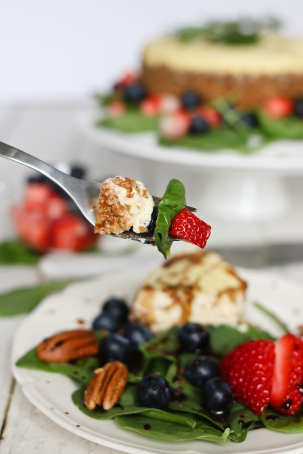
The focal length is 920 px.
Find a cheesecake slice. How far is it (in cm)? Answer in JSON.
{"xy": [191, 293], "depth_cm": 50.0}
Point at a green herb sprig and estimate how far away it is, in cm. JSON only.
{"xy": [230, 31], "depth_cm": 74.1}
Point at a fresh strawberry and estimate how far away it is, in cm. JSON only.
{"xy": [250, 373], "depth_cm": 43.0}
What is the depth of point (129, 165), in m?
0.839
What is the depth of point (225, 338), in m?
0.481
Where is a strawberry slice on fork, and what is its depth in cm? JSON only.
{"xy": [190, 228], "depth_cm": 41.1}
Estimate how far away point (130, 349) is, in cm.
46.6
